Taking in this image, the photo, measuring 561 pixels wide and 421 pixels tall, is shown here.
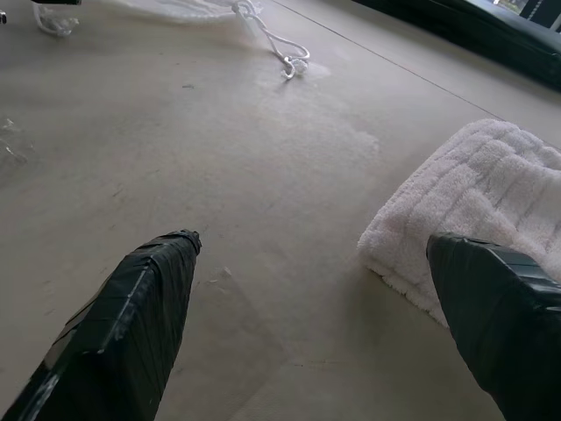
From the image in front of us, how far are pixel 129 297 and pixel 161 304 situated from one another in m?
0.01

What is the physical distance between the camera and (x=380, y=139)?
0.23 meters

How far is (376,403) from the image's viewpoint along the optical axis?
10.8cm

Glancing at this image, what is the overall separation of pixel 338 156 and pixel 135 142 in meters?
0.12

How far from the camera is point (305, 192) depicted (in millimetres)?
180

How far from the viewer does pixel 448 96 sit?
312 millimetres

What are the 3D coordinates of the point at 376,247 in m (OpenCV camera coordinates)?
(0.042, 0.015, 0.144)

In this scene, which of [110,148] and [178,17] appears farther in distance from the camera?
[178,17]

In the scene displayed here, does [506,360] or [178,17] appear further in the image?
[178,17]

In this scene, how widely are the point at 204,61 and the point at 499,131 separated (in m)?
0.20

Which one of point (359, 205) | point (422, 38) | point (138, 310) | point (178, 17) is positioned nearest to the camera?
point (138, 310)

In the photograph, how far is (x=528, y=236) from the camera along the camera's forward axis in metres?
0.13

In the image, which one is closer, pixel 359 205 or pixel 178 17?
pixel 359 205

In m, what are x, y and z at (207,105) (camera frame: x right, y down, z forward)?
(-0.044, -0.068, 0.222)

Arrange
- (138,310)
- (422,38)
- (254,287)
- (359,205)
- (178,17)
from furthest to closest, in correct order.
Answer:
(422,38) → (178,17) → (359,205) → (254,287) → (138,310)

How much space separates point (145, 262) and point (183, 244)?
20 mm

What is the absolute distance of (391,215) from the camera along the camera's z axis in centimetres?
14.5

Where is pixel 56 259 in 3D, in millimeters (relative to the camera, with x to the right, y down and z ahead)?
(-79, 17, 124)

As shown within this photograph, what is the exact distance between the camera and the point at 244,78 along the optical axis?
25.8 centimetres

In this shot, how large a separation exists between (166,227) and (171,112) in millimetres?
92

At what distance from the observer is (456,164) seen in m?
0.16

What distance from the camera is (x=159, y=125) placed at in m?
0.20
